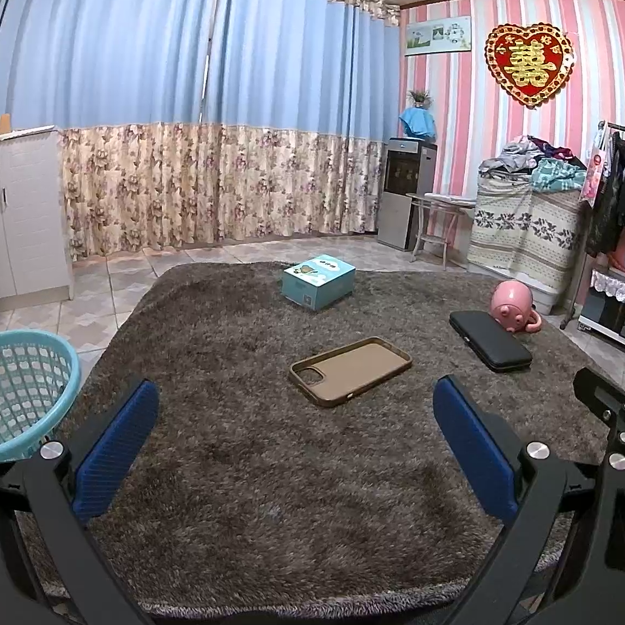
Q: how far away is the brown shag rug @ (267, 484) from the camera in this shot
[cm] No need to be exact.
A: 23 cm
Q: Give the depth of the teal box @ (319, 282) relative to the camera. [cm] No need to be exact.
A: 51 cm
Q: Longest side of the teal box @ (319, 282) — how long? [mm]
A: 128 mm
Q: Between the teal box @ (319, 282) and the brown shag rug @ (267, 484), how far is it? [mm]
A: 326 mm
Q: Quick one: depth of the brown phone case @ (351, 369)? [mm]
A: 386 mm
